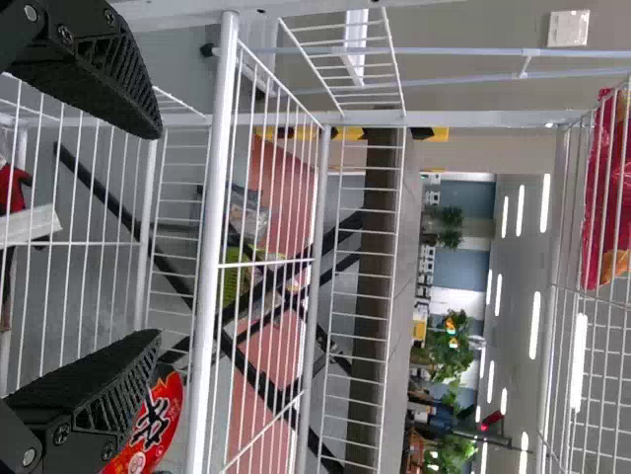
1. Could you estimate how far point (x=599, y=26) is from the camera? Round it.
It's roughly 126 cm from the lens.
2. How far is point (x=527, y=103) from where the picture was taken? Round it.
It's about 134 cm away.
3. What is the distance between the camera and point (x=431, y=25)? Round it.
Estimated at 146 cm.
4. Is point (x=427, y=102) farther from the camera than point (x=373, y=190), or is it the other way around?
Point (x=427, y=102) is farther.
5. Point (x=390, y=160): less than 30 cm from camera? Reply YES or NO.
NO
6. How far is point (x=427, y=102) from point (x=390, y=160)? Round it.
Roughly 113 cm.
